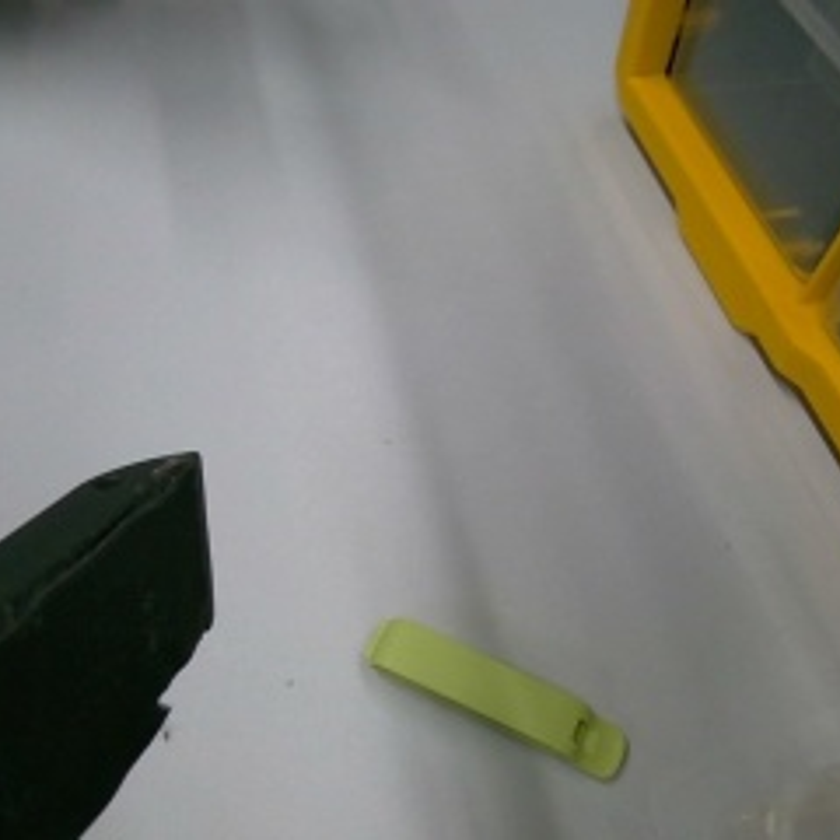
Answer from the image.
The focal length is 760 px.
Question: Whats the length of the small lime-green plastic strip
A: 0.028 metres
B: 0.068 metres
C: 0.044 metres
Answer: B: 0.068 metres

Question: What is the distance between the camera and the small lime-green plastic strip?
A: 0.184 metres
B: 0.108 metres
Answer: A: 0.184 metres

Question: How wide does the small lime-green plastic strip measure?
A: 0.014 metres
B: 0.026 metres
Answer: A: 0.014 metres

